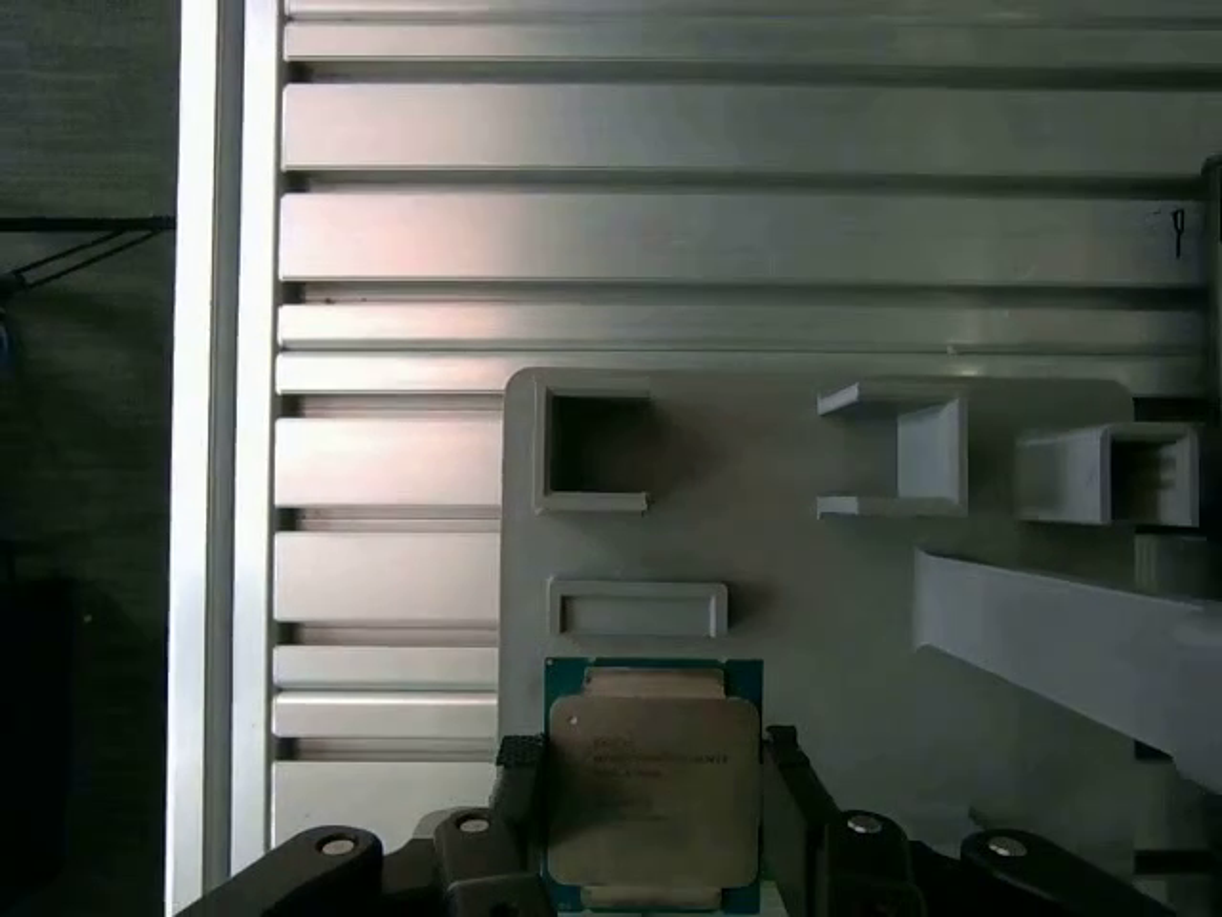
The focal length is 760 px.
Question: If y grows downward from the top of the photo, does the cpu at (655, 780) have a bigger y than the shallow rectangular pocket at (636, 608)?
Answer: yes

Question: If a function returns true when its first argument is farther from the camera, does `check(the cpu at (655, 780), the shallow rectangular pocket at (636, 608))` return true?
Answer: no

Question: If this photo were mirrored left to right, would the part of the tray at (841, 614) end up on the left half?
Answer: yes

